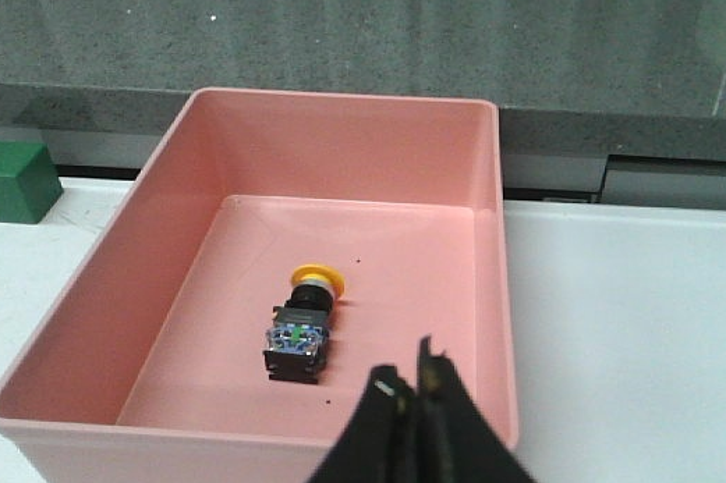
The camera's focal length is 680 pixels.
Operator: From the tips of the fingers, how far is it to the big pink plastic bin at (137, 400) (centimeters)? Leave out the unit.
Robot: 36.3
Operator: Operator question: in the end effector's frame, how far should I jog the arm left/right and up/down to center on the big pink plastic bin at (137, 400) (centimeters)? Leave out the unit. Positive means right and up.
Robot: (-16.9, -18.1)
